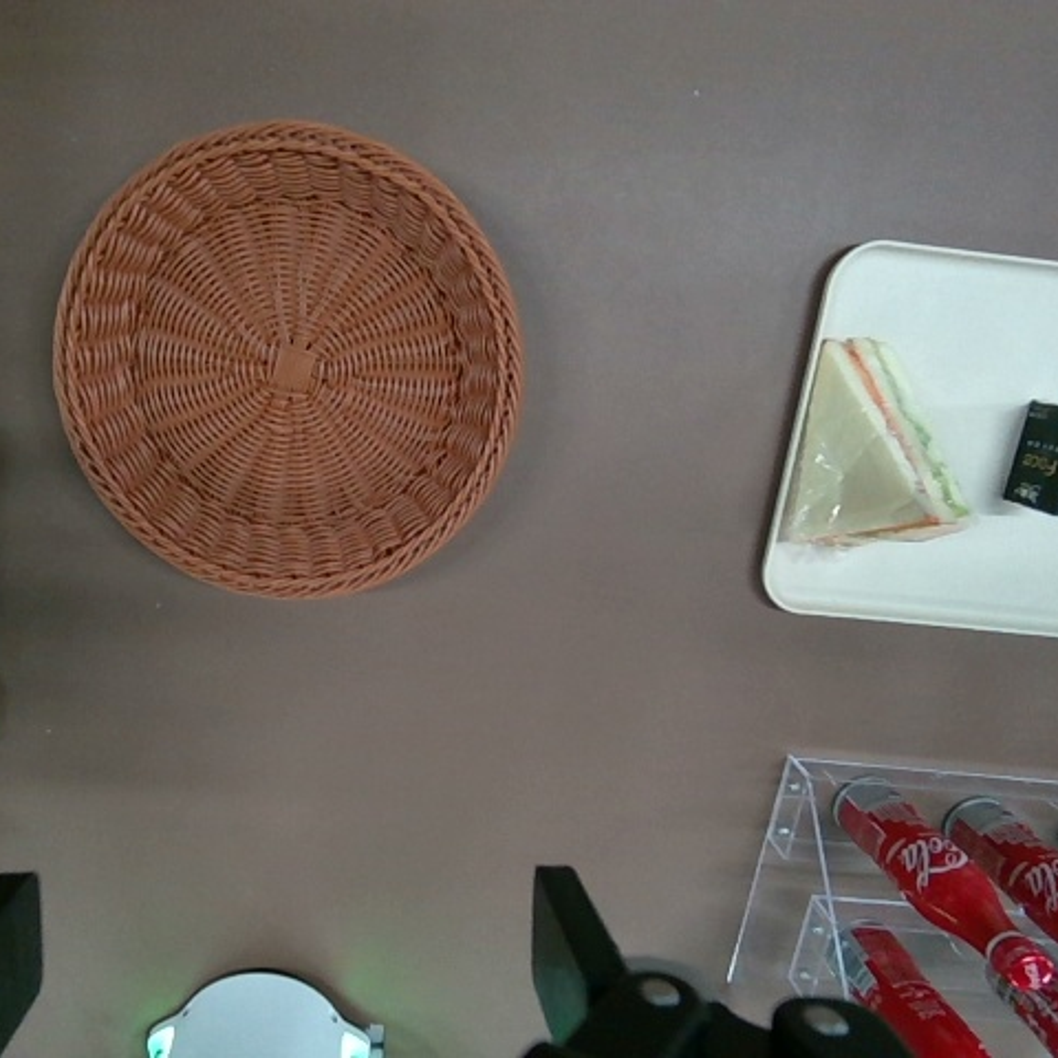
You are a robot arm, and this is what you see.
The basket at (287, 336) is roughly 11.4 inches across.
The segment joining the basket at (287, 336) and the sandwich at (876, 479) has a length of 16.0 inches.
